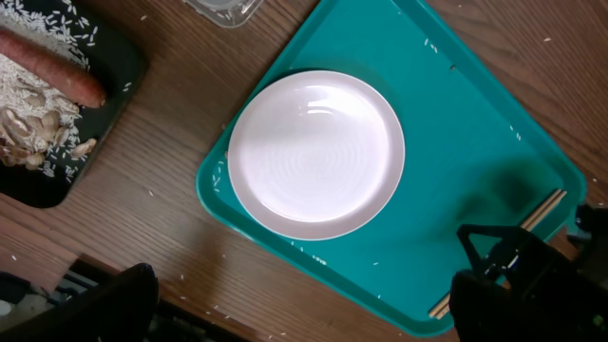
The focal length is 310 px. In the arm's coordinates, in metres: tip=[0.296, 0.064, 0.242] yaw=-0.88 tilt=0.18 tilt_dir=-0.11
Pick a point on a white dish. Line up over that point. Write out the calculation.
White dish: pixel (317, 146)
Spot straight below the gripper: (275, 128)
Gap right in the picture ≈ 0.045 m
Gap up in the picture ≈ -0.021 m
Picture right, in the arm's axes = (cos(yaw), sin(yaw)) = (cos(-0.88), sin(-0.88)) = (0.637, -0.771)
Picture up, in the arm's axes = (-sin(yaw), cos(yaw)) = (0.771, 0.637)
Move = gap right * picture right + gap up * picture up = 0.045 * (0.637, -0.771) + (-0.021) * (0.771, 0.637) = (0.012, -0.048) m
Target = tip + move = (0.296, 0.064) + (0.012, -0.048) = (0.308, 0.016) m
Length of the move = sqrt(0.012^2 + (-0.048)^2) = 0.049 m
Lined up before moving (within 0.02 m)? 0.049 >= 0.02, so no
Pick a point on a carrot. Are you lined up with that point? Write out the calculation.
Carrot: pixel (58, 71)
Spot straight below the gripper: (275, 128)
Gap right in the picture ≈ -0.183 m
Gap up in the picture ≈ 0.057 m
Picture right, in the arm's axes = (cos(yaw), sin(yaw)) = (cos(-0.88), sin(-0.88)) = (0.637, -0.771)
Picture up, in the arm's axes = (-sin(yaw), cos(yaw)) = (0.771, 0.637)
Move = gap right * picture right + gap up * picture up = -0.183 * (0.637, -0.771) + 0.057 * (0.771, 0.637) = (-0.073, 0.177) m
Target = tip + move = (0.296, 0.064) + (-0.073, 0.177) = (0.223, 0.241) m
Length of the move = sqrt((-0.073)^2 + 0.177^2) = 0.191 m
Lined up (within 0.02 m)? 0.191 >= 0.02, so no
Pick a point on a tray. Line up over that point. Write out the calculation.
Tray: pixel (486, 164)
Spot straight below the gripper: (275, 128)
Gap right in the picture ≈ 0.254 m
Gap up in the picture ≈ -0.049 m
Picture right, in the arm's axes = (cos(yaw), sin(yaw)) = (cos(-0.88), sin(-0.88)) = (0.637, -0.771)
Picture up, in the arm's axes = (-sin(yaw), cos(yaw)) = (0.771, 0.637)
Move = gap right * picture right + gap up * picture up = 0.254 * (0.637, -0.771) + (-0.049) * (0.771, 0.637) = (0.124, -0.227) m
Target = tip + move = (0.296, 0.064) + (0.124, -0.227) = (0.420, -0.163) m
Length of the move = sqrt(0.124^2 + (-0.227)^2) = 0.259 m
Lined up before moving (within 0.02 m)? 0.259 >= 0.02, so no
